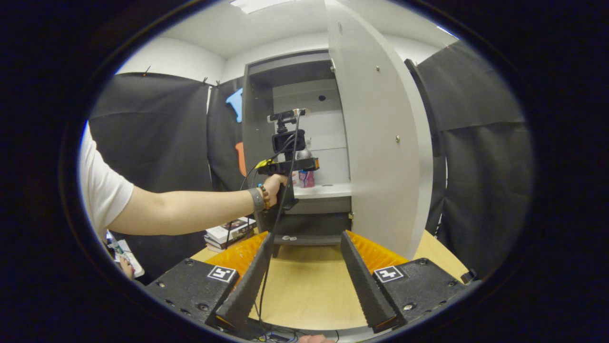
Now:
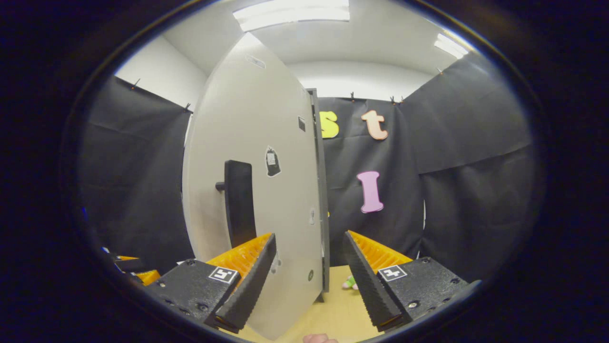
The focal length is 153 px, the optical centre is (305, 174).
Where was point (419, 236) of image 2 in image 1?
[442, 195]
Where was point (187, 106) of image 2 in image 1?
[205, 80]
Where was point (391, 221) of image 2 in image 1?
hidden
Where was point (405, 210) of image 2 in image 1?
hidden
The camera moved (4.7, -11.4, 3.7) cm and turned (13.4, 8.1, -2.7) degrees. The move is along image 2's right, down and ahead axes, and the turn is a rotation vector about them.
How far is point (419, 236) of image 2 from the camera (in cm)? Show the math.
Match in image 1: (442, 195)
Lens distortion: too large to triangulate
Estimated depth: about 86.4 cm
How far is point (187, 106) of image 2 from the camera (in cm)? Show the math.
Match in image 1: (205, 80)
Lens distortion: too large to triangulate
Estimated depth: about 96.5 cm
